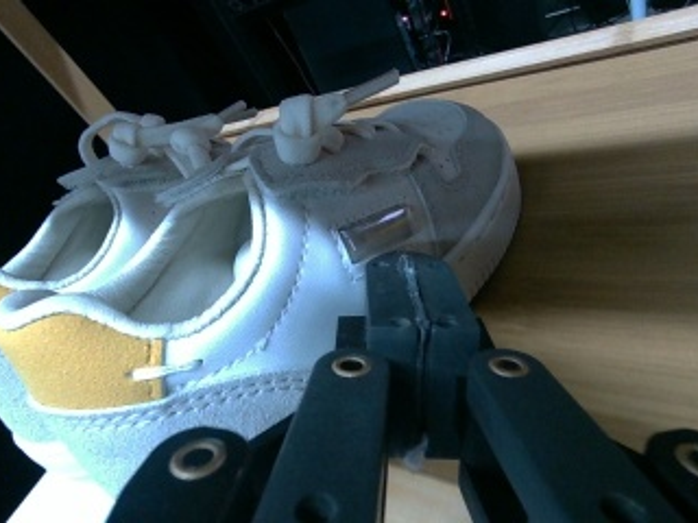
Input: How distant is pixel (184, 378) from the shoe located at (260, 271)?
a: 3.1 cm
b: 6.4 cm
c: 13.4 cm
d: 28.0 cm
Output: a
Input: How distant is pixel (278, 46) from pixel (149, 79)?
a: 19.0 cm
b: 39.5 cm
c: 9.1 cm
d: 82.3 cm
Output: b
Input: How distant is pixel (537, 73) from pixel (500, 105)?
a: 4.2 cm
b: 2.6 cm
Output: b
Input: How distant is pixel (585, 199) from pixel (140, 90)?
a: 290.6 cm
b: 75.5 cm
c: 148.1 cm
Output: c
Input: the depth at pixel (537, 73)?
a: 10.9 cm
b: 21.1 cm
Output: b
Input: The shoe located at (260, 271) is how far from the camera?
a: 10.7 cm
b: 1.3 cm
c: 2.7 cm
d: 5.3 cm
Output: a
